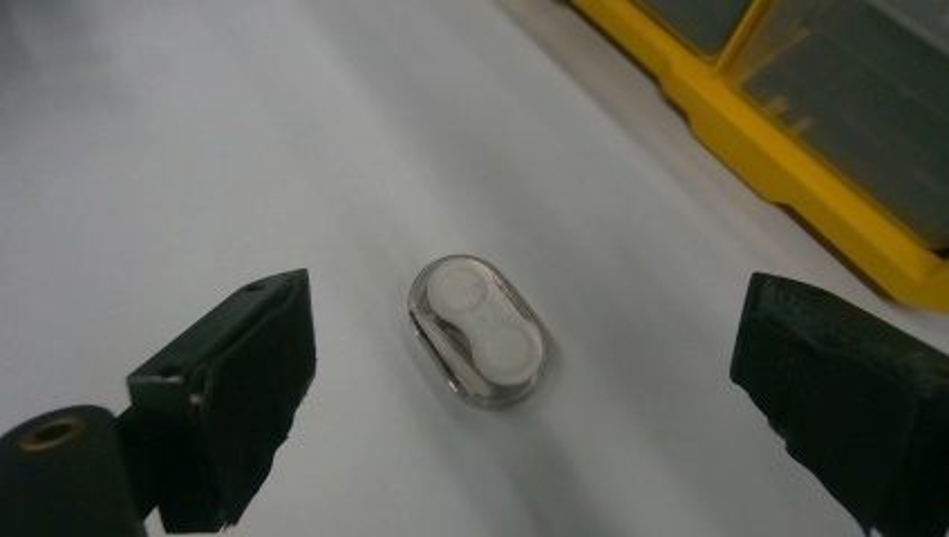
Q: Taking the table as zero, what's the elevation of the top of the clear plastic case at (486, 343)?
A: It reaches 1.9 cm.
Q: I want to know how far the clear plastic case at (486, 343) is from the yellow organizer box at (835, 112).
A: Close to 16.8 cm.
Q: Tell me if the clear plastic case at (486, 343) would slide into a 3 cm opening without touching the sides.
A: No.
